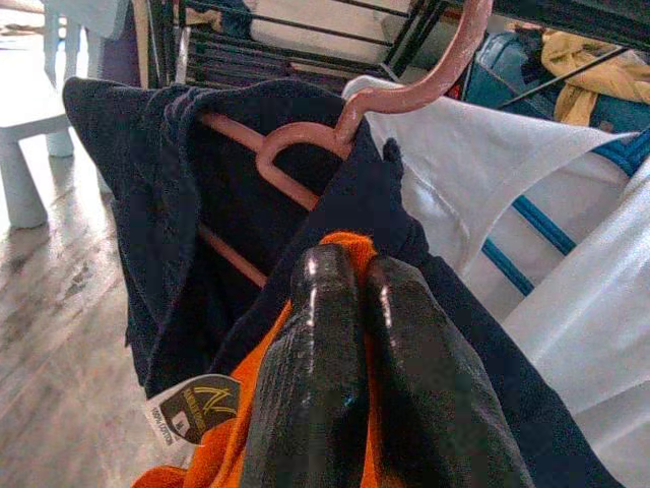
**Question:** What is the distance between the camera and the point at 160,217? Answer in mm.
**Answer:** 232 mm

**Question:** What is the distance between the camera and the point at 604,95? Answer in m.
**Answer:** 0.749 m

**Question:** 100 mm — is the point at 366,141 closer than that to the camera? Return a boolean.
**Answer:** false

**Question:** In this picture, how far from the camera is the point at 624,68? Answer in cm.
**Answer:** 73.5 cm

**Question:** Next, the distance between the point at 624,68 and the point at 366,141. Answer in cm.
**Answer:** 81.6 cm

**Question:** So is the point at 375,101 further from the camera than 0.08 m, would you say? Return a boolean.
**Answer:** true

